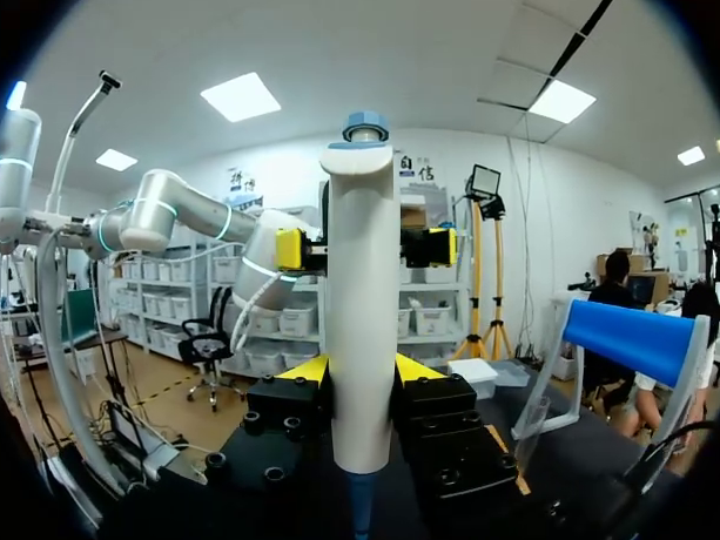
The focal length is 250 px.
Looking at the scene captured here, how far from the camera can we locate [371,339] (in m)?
0.081

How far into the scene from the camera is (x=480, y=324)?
87.82 inches

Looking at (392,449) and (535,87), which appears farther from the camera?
(535,87)

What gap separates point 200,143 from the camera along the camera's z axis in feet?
7.718

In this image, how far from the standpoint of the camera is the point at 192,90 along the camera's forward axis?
138.1 cm

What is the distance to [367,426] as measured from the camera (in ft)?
0.275

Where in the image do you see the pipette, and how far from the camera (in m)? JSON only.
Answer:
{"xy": [364, 332], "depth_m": 0.081}

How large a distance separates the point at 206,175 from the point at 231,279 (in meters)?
1.756

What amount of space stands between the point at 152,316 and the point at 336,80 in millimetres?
3215

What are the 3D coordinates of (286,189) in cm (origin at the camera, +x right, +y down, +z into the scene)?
(-80.9, -87.5, 252.4)

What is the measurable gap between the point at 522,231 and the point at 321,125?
2.461m

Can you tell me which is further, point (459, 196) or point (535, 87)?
point (459, 196)

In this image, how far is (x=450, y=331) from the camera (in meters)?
1.933

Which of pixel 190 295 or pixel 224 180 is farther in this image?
pixel 224 180

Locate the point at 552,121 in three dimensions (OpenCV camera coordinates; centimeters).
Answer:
(209.3, -160.7, 170.5)

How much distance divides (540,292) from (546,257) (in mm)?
404

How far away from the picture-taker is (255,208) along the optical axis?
80.56 inches

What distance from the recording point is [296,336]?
1923mm
